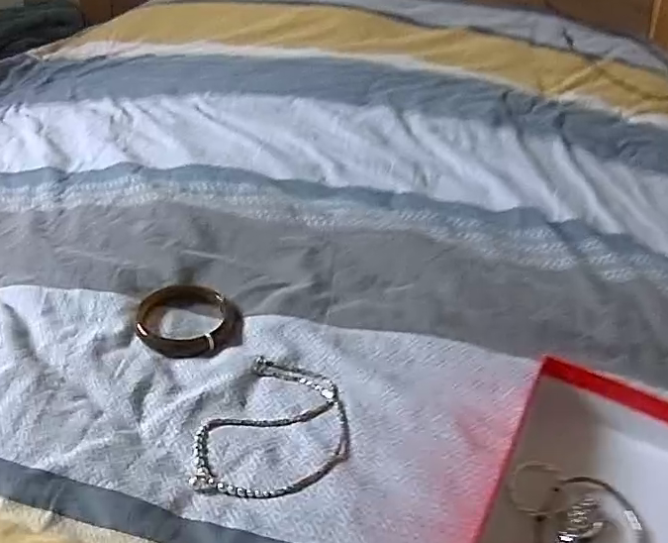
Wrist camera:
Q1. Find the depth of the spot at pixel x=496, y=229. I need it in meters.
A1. Approximately 0.598 meters

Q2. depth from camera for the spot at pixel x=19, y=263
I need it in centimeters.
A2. Approximately 51.7 centimeters

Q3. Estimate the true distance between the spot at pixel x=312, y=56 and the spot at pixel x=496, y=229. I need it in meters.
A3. Approximately 0.806 meters

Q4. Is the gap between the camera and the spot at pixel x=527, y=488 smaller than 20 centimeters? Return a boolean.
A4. False

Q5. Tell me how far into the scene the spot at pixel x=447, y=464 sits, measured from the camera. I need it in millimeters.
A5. Approximately 338 millimeters

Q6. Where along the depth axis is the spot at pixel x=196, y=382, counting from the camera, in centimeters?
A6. Approximately 39.0 centimeters

